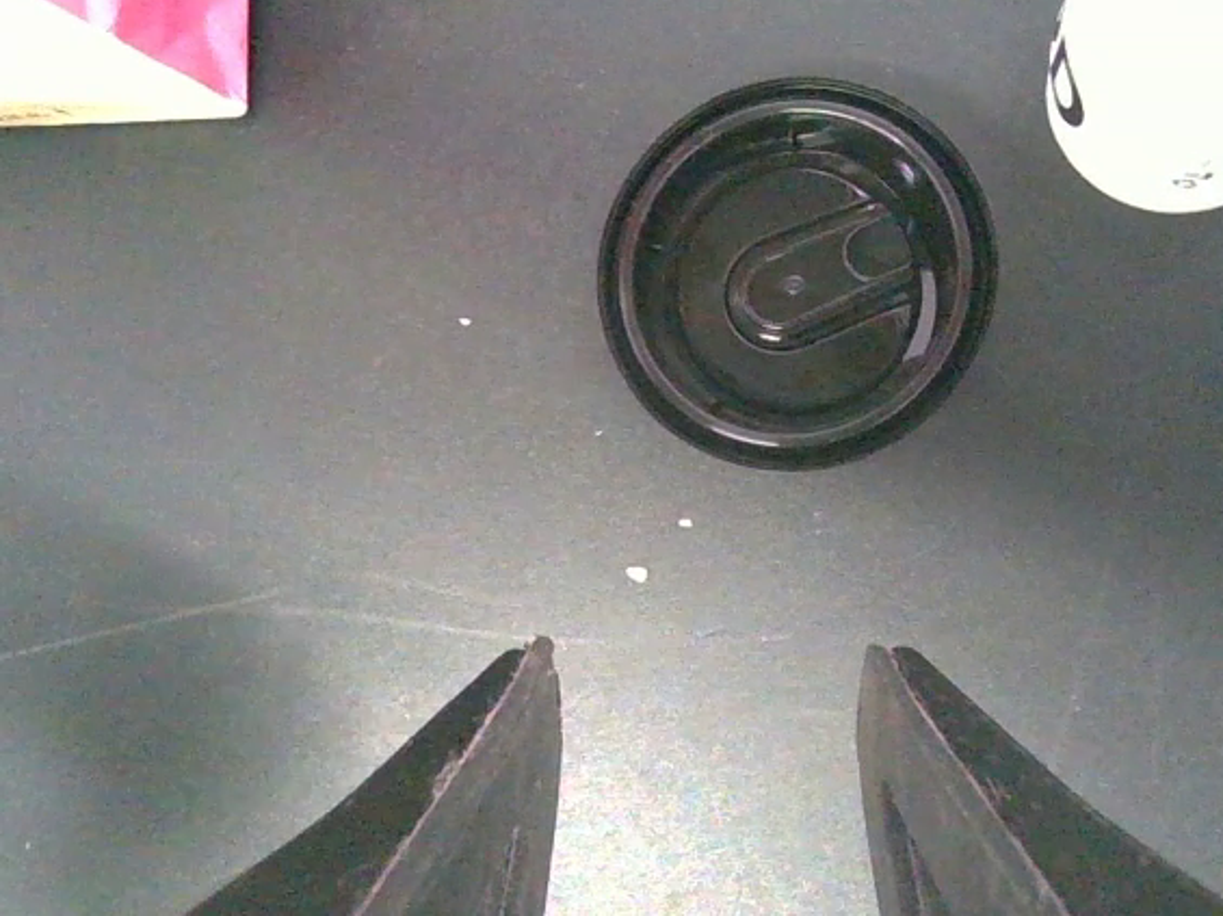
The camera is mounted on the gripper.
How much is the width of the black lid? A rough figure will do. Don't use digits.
nine centimetres
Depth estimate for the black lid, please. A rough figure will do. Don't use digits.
twenty centimetres
